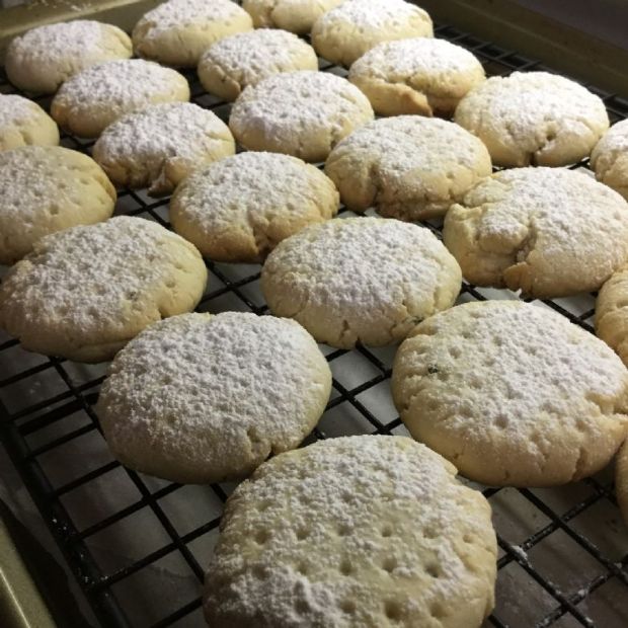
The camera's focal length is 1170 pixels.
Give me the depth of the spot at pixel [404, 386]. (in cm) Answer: 31.4 cm.
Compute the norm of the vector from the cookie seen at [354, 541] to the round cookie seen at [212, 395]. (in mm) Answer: 59 mm.
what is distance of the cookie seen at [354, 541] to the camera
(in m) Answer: 0.264 m.
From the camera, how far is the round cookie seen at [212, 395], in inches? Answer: 11.8 in.
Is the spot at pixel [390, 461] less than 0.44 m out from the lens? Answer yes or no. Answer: Yes.
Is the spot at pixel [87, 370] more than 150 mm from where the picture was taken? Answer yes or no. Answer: Yes.
